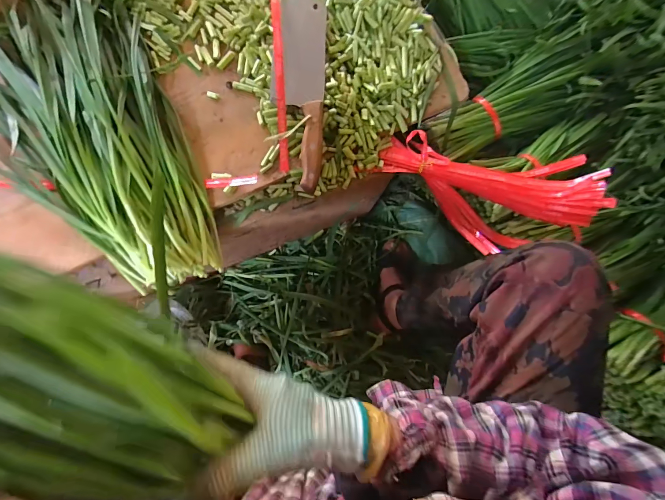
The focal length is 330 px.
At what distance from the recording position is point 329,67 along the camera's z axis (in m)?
0.453

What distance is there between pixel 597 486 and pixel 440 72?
50.5 cm

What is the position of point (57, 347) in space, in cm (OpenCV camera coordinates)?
(-14.5, 5.1, 17.2)

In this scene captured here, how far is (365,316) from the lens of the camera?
2.177ft

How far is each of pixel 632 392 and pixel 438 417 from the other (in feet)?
1.046

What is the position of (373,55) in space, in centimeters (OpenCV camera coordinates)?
(6.0, -28.1, 47.2)

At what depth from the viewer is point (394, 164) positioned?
1.559 feet

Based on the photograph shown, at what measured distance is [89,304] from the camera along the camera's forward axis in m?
0.190

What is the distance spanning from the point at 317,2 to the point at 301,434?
0.537 metres

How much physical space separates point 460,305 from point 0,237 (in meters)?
0.596

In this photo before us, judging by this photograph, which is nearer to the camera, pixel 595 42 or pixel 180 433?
pixel 180 433

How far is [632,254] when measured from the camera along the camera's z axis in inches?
19.01

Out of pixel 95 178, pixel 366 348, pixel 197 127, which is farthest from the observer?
pixel 366 348

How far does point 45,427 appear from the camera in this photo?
0.555ft

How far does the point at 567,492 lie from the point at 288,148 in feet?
1.437

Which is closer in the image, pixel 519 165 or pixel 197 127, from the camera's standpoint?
pixel 197 127

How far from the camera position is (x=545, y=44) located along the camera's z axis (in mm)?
544

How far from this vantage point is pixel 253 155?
17.79 inches

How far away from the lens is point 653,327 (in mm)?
403

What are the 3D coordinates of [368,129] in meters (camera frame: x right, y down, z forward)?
(0.051, -0.171, 0.462)

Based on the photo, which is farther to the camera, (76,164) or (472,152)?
(472,152)

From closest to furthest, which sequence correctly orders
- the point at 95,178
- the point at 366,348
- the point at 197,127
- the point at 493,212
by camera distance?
the point at 95,178
the point at 197,127
the point at 493,212
the point at 366,348

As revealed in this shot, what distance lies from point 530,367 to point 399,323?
0.937 feet
